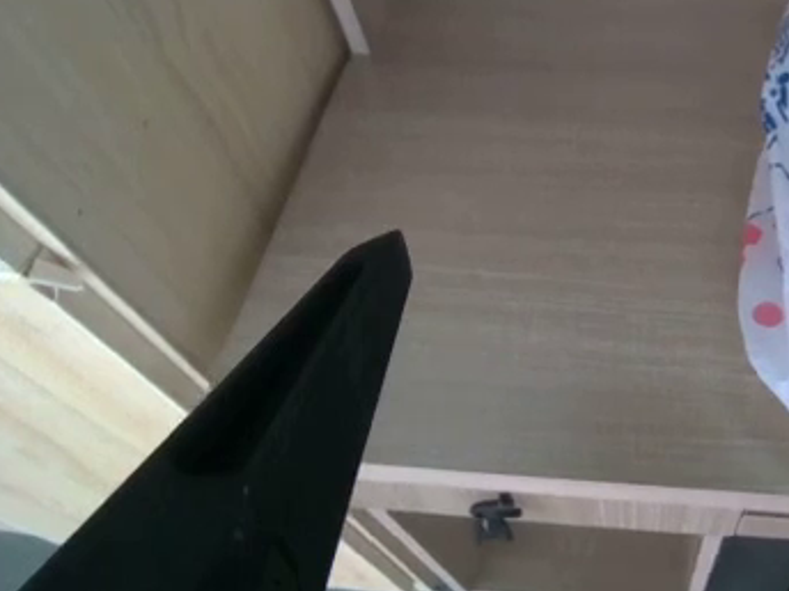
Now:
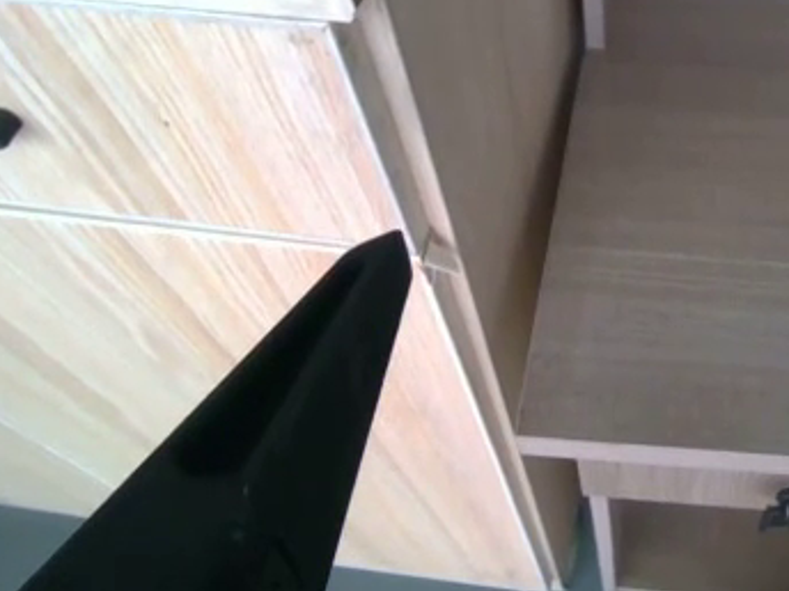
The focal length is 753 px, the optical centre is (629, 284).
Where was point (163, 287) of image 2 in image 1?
out of view
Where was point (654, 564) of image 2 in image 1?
[512, 569]
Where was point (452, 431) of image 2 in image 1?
hidden
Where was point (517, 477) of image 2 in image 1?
hidden
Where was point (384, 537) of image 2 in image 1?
hidden
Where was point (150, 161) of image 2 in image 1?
out of view
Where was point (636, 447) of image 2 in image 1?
hidden
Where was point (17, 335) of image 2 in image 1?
out of view
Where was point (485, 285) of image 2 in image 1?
[162, 298]
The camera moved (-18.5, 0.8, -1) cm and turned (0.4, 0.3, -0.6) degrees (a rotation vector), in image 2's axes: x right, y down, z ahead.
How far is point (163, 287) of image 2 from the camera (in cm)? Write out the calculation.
Same point in image 1: out of view, so can't triangulate
Estimated depth ~ 41.7 cm
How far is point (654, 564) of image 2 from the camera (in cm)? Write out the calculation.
Same point in image 1: (512, 569)
Lens distortion: small
With the camera's turn undone = (512, 569) rotated by (-0.4, -0.3, 0.6) degrees = (505, 574)
Parallax in x = 505 - 654 = -149 px
Pixels from centre = 505 - 629 = -124 px
Depth = (focal length * move right - pixels from centre * move ahead) / parallax = (753 * (-18.5) - (-124) * (-1)) / (-149) = (-13930.5 - 124) / (-149) = -14054.5 / (-149) = 94.3 cm
